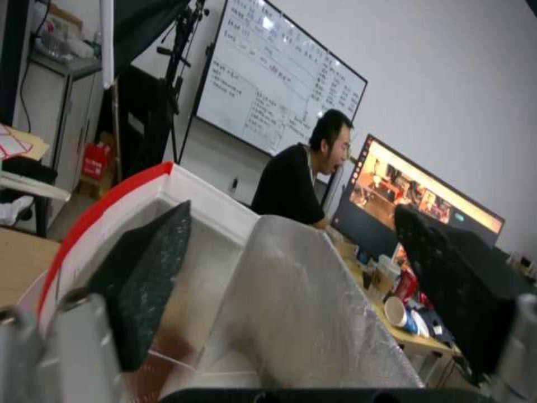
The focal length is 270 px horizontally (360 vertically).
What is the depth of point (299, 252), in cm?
32.8
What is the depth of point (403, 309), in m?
1.087
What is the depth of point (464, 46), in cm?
294.8
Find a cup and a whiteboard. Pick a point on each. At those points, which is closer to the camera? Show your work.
Cup: pixel (400, 318), depth ≈ 107.1 cm
Whiteboard: pixel (273, 79), depth ≈ 235.5 cm
Depths: 107.1 < 235.5
Closer to the camera: cup
